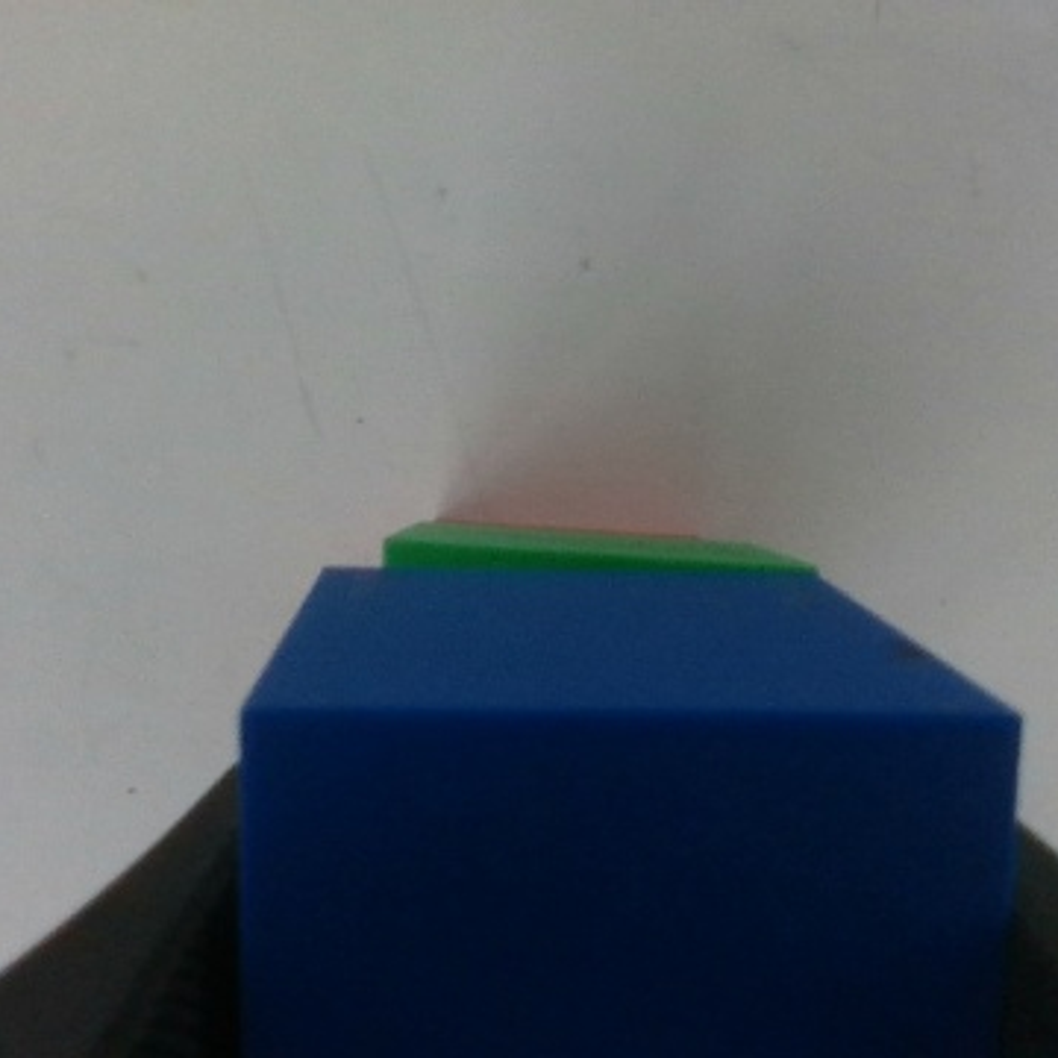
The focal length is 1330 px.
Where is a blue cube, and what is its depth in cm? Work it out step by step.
Pixel: (630, 792)
Opposite edges: (242, 814), (1012, 814)
Apparent span = 1012 − 242 = 770 px
Actual span ≈ 6.0 cm
Depth = focal length × actual span ÷ apparent span = 1330 × 6.0 ÷ 770 = 10.4 cm
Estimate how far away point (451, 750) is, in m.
0.11
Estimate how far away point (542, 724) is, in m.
0.11
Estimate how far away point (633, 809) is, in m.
0.11
